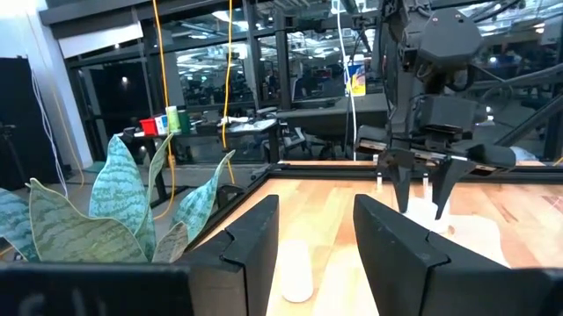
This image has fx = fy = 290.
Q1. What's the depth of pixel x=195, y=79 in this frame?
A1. Approx. 142.3 inches

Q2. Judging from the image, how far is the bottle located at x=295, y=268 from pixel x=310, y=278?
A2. Approx. 1.1 inches

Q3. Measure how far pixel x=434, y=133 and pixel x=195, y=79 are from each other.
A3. Approx. 143.9 inches

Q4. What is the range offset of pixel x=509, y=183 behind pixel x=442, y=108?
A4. Approx. 11.9 inches

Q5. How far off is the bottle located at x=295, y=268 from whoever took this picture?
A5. Approx. 14.1 inches

